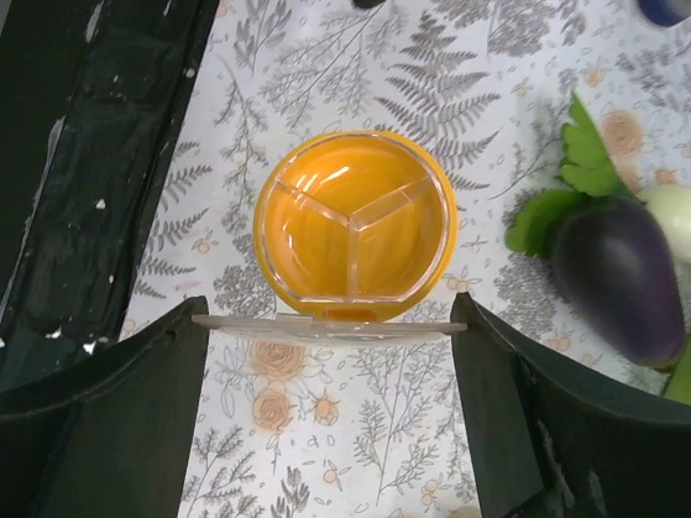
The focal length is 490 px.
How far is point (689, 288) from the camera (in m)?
0.399
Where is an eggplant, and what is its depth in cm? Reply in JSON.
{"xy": [613, 268], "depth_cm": 31.8}
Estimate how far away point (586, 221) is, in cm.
32.5
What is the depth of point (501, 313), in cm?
37.4
